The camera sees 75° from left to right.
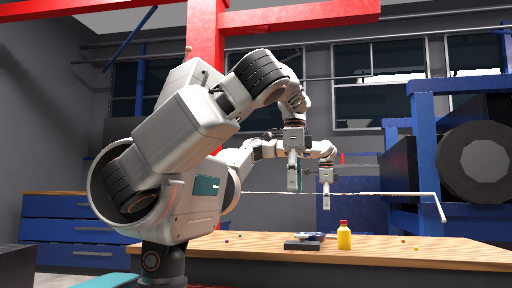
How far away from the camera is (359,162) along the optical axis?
573.0 cm

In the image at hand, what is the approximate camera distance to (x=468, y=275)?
1296 mm

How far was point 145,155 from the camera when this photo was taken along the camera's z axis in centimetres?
63.2

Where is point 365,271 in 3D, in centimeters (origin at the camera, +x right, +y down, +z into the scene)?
(44.8, 52.1, 137.3)

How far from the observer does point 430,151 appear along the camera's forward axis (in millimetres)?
2665

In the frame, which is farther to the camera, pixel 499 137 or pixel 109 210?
pixel 499 137

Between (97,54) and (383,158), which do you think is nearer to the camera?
(383,158)

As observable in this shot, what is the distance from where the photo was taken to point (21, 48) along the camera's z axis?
18.089ft

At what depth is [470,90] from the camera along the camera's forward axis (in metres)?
2.694

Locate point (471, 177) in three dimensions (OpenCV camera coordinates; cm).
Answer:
(160.5, 24.9, 250.0)

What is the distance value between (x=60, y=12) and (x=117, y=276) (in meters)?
4.450

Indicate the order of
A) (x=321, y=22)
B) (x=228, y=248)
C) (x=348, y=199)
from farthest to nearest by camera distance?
(x=348, y=199) → (x=321, y=22) → (x=228, y=248)

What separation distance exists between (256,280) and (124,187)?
0.960m

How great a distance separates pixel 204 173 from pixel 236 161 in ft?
1.397

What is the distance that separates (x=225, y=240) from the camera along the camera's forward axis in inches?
67.50

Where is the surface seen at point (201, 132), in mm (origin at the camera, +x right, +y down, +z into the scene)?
(-98, -21, 607)

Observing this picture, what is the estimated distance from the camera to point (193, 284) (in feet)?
4.940

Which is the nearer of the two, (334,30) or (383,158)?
(383,158)

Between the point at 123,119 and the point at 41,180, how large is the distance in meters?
1.741

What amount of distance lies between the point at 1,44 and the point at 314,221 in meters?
5.717

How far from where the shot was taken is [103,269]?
4576mm

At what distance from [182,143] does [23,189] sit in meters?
6.147

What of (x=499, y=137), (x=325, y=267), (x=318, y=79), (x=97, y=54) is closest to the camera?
(x=325, y=267)
